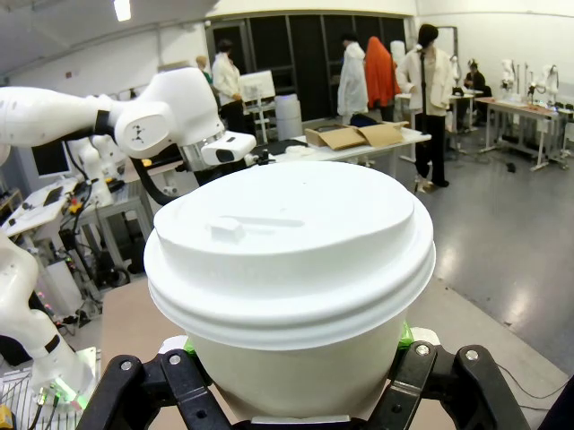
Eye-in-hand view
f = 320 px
* **farther-by the spot at pixel (266, 21) vs the spot at pixel (81, 270):** 11.9 feet
* **farther object (the spot at pixel (474, 51) | the spot at pixel (536, 392)):** the spot at pixel (474, 51)
* **viewer distance to the spot at pixel (109, 77):** 15.9 feet
* **the spot at pixel (452, 327) camera distance:** 5.4 feet
* **estimated depth of the spot at pixel (265, 64):** 19.9 feet
